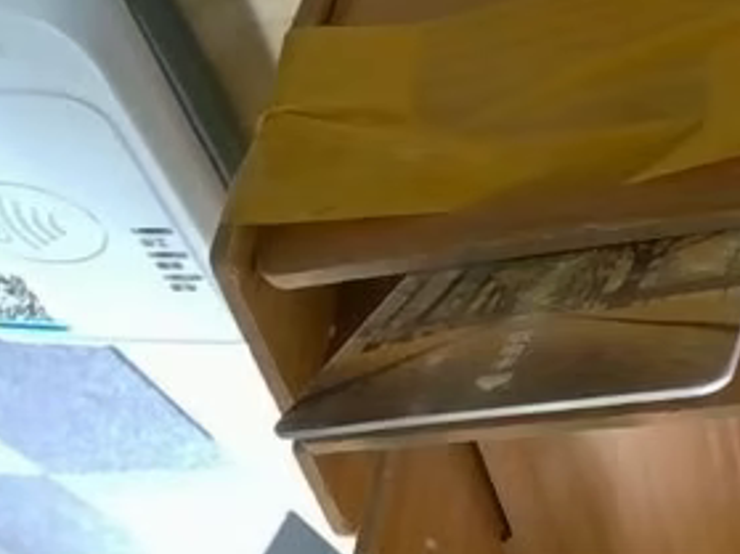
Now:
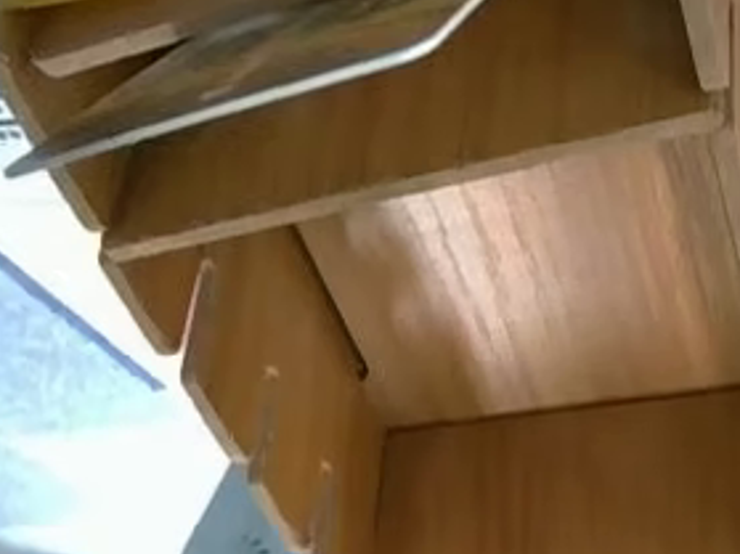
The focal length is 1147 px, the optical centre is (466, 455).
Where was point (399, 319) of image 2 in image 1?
[550, 493]
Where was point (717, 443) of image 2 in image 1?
out of view
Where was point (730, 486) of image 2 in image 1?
out of view
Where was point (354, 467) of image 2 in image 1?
out of view
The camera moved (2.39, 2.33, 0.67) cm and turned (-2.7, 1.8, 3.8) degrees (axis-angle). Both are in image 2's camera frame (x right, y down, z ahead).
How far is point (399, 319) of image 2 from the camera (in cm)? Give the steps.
In image 1: (550, 493)
Lens distortion: small
Without the rotation = (550, 493) rotated by (2.7, -1.8, -3.8) degrees = (514, 435)
Shift in y = 435 − 319 = 116 px
Pixels from centre = 435 − 455 = -20 px
Depth = (focal length × move down − pixels from centre × move ahead) / shift = (1147 × 2.33 − (-20) × 0.67) / 116 = (2672.51 − (-13.4)) / 116 = 2685.91 / 116 = 23.2 cm
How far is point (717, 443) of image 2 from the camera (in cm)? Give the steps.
In image 1: out of view, so can't triangulate
Estimated depth ≈ 22.4 cm
